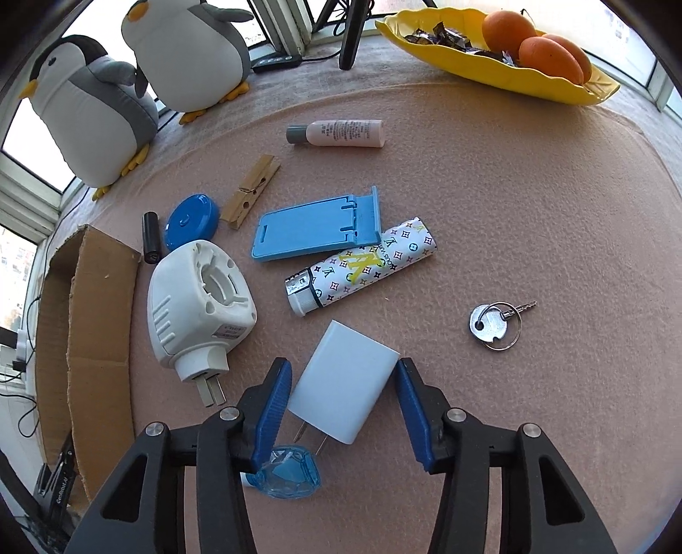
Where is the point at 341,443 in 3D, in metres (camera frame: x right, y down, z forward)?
(-0.001, 0.076, 0.121)

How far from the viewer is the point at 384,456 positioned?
0.377 feet

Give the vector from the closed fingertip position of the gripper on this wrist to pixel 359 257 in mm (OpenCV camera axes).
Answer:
(8, -56, 4)

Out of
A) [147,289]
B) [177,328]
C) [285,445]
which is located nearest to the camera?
[177,328]

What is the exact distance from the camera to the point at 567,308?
111 mm

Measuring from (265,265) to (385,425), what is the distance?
0.114 metres

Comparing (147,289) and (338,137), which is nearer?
(338,137)

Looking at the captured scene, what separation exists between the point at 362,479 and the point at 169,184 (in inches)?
11.67

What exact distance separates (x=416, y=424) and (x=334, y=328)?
55 mm

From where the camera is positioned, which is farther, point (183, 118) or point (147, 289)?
point (183, 118)

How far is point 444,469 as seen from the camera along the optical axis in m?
0.061

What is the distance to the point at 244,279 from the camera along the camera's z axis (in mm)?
149

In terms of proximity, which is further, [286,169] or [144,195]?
[144,195]

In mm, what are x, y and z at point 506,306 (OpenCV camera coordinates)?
(87, 5, 121)

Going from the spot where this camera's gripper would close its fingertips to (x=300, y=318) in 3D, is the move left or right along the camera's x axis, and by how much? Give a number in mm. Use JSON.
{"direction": "left", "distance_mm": 24}

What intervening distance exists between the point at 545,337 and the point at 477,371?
0.152 ft

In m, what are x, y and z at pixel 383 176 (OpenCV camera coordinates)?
(0.027, -0.077, 0.156)

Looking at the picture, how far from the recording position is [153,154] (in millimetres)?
247

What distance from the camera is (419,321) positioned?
0.129 metres

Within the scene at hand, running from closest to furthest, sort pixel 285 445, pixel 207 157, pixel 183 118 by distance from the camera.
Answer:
pixel 285 445, pixel 207 157, pixel 183 118

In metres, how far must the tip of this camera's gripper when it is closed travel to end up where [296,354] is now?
0.027

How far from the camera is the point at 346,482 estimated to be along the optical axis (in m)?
0.114

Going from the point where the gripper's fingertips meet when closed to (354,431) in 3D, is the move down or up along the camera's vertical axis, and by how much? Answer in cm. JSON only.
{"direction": "down", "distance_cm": 2.2}

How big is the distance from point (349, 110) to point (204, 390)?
0.741ft

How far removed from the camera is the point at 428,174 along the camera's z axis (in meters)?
0.150

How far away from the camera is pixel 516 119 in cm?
14.9

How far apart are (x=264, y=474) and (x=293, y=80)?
1.154 feet
